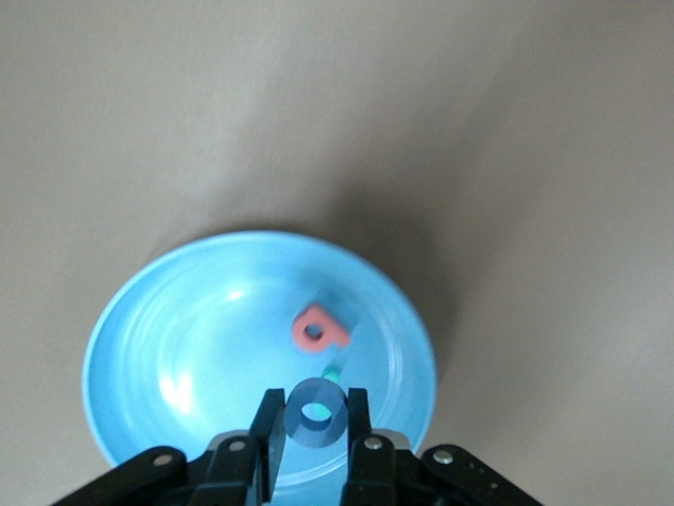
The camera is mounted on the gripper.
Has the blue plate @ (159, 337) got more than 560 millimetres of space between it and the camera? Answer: no
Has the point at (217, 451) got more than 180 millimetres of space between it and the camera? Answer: no
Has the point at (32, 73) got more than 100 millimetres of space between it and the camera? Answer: yes
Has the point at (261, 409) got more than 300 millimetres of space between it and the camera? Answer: no
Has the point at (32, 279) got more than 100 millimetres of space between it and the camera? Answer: yes
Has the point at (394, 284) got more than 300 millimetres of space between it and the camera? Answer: no
